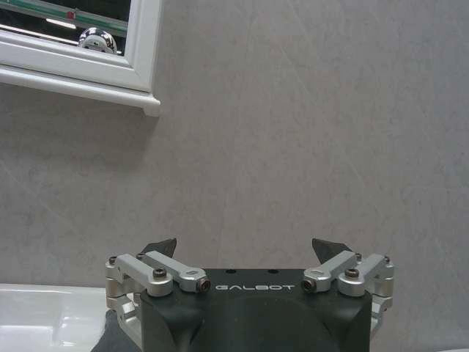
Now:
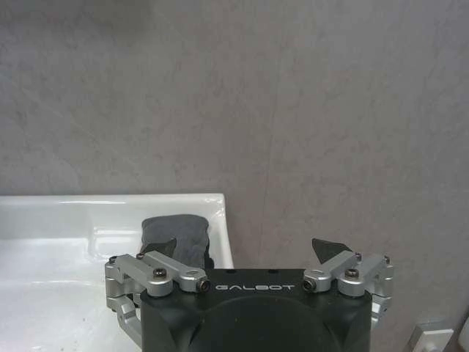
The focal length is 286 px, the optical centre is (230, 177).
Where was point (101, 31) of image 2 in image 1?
[107, 167]
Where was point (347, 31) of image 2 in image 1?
[270, 180]
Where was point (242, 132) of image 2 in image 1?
[196, 242]
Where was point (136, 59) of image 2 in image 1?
[127, 186]
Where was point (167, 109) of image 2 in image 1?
[143, 221]
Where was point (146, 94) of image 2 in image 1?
[129, 210]
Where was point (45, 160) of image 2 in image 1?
[37, 253]
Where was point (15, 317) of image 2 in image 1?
out of view
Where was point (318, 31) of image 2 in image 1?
[251, 178]
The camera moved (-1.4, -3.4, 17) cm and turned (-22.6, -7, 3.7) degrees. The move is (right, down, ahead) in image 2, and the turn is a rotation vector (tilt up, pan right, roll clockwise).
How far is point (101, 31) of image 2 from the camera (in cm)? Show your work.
Same point in image 1: (107, 167)
Lens distortion: small
With the camera's turn undone = (107, 167) rotated by (22.6, 7, -3.7) degrees = (134, 57)
Shift in x = 134 − 101 = 33 px
Pixels from centre = 134 − 230 = -96 px
Depth = (focal length × move right − pixels from centre × move ahead) / shift = (286 × (-1.4) − (-96) × 17) / 33 = (-400.4 − (-1632)) / 33 = 1231.6 / 33 = 37.3 cm
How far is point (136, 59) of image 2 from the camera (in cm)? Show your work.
Same point in image 1: (127, 186)
Lens distortion: small
With the camera's turn undone = (127, 186) rotated by (22.6, 7, -3.7) degrees = (157, 76)
Shift in x = 157 − 136 = 21 px
Pixels from centre = 157 − 230 = -73 px
Depth = (focal length × move right − pixels from centre × move ahead) / shift = (286 × (-1.4) − (-73) × 17) / 21 = (-400.4 − (-1241)) / 21 = 840.6 / 21 = 40.0 cm
